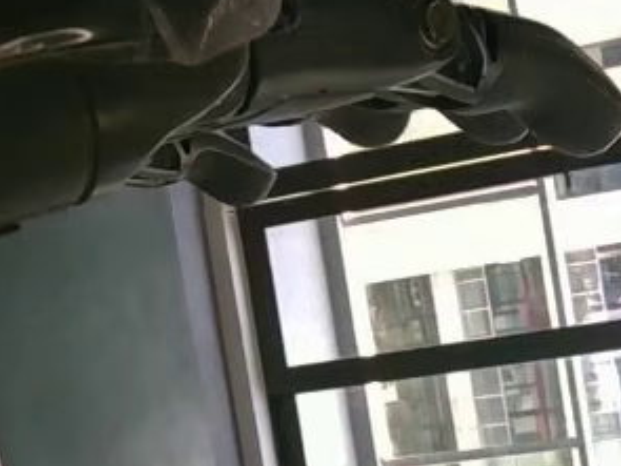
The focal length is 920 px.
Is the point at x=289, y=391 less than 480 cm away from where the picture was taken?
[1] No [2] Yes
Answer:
2
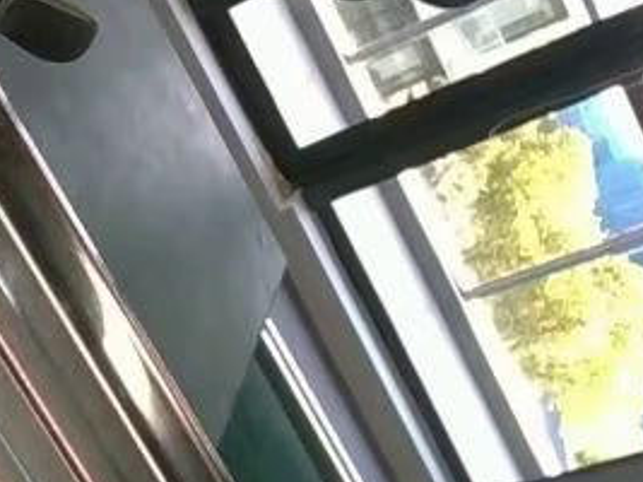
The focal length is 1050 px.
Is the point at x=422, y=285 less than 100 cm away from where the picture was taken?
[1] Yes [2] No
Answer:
2
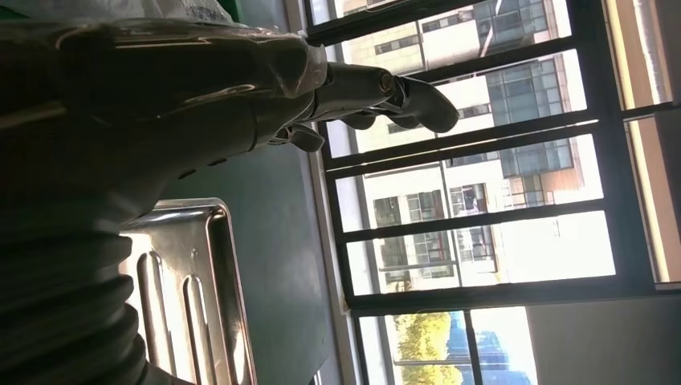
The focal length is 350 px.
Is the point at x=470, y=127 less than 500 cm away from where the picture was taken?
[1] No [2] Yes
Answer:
2
